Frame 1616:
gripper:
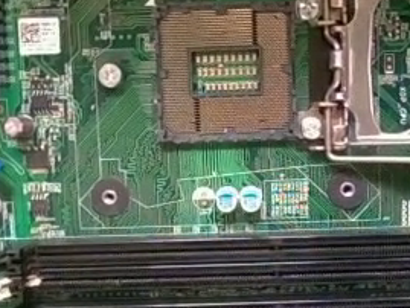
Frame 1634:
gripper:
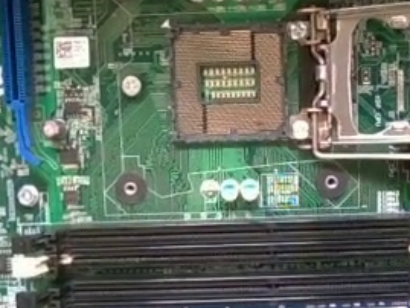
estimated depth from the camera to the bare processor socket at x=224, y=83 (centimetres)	22.3
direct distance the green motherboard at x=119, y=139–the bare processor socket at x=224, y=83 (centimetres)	4.4
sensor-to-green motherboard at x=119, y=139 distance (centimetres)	22.6
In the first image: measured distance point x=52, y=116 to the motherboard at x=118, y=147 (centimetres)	2.3
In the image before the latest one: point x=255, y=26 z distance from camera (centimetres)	18.6
